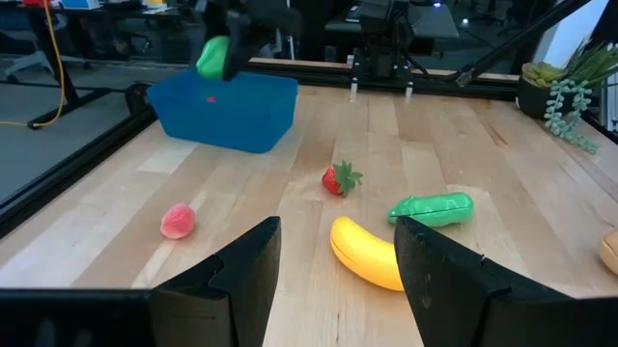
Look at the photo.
> Find the distance between the strawberry at column 338, row 180 and the camera. A rough figure will do.
34 cm.
> Find the distance between the banana at column 367, row 253 and the camera. A rough figure will do.
25 cm.
> Up or down relative to the camera picture to get the arm pointing at the banana at column 367, row 253?
Down.
> left or right for the banana at column 367, row 253
Right.
